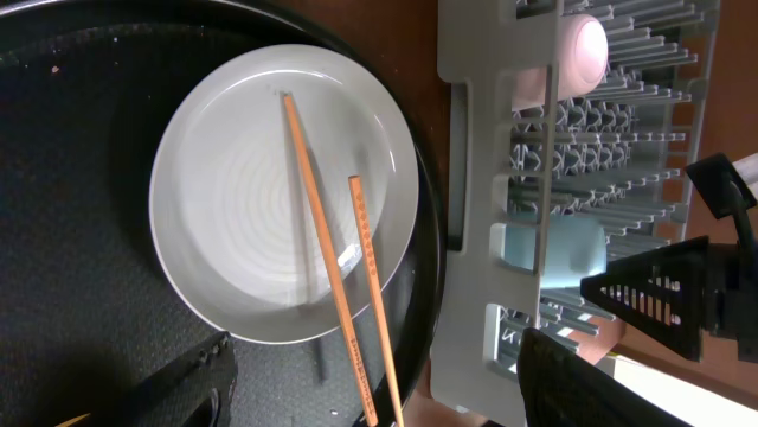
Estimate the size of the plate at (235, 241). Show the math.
Physical size ≈ 18.1 cm
Edges: (283, 45), (283, 342)
Apparent size = 342 - 45 = 297 px
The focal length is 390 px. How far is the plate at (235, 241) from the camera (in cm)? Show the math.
Depth = focal length × physical size / apparent size = 390 × 18.1 / 297 = 23.8 cm
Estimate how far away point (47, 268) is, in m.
0.179
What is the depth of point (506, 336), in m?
0.340
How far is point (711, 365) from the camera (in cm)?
72.8
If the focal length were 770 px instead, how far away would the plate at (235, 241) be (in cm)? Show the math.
Depth = focal length × physical size / apparent size = 770 × 18.1 / 297 = 46.9 cm
